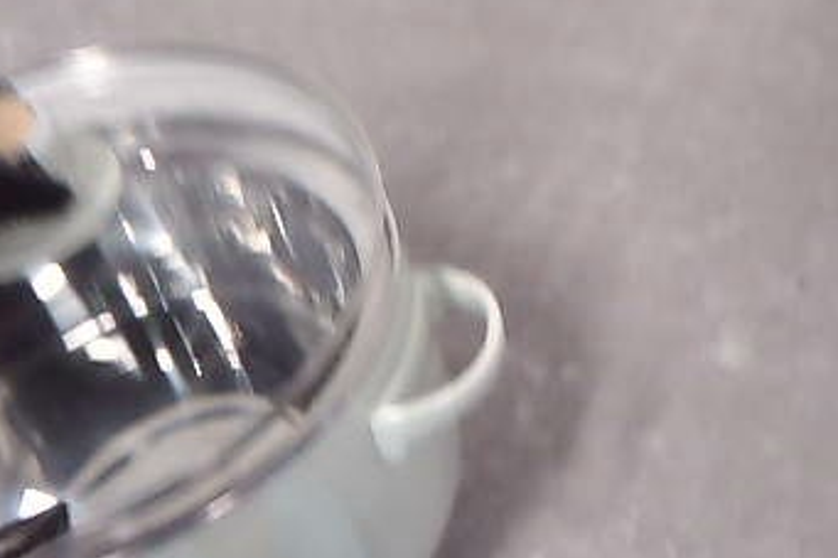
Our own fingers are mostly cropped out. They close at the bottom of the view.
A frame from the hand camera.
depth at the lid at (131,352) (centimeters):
49.7
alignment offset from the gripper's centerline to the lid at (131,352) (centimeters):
left by 15.1, then down by 12.2
